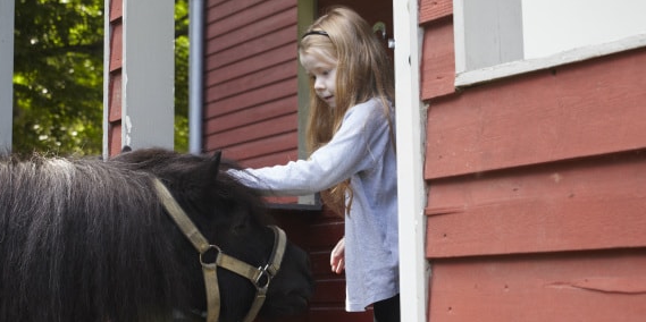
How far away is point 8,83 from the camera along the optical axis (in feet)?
14.0

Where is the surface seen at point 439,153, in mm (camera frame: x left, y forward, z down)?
(-267, 2119, -17)

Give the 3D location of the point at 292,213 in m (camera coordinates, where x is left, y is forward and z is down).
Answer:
(0.15, 4.46, 0.26)

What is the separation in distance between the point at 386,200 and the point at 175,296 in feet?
2.13

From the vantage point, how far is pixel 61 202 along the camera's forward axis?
7.90ft

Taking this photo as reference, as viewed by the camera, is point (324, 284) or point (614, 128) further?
point (324, 284)

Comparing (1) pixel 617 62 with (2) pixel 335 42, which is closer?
(1) pixel 617 62

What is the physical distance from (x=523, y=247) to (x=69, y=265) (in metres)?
1.17

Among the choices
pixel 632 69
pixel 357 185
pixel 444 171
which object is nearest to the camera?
pixel 632 69

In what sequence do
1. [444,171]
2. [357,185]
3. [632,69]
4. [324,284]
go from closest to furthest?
[632,69]
[444,171]
[357,185]
[324,284]

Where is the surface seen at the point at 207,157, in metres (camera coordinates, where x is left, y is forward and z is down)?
(0.34, 2.71, -0.01)

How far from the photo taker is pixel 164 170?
2.65m

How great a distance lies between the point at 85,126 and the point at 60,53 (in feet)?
5.81

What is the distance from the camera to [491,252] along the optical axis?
1.97 metres

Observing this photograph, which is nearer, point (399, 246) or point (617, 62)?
point (617, 62)

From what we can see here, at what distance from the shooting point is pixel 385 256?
2528 millimetres

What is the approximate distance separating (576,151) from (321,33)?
1098mm

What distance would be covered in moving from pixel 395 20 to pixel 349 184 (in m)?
0.60

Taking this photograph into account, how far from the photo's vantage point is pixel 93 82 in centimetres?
1332

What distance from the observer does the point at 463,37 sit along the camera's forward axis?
2052 mm

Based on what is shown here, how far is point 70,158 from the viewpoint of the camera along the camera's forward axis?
2.64m

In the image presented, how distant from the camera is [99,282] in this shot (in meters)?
2.40

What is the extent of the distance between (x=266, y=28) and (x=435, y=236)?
13.3ft
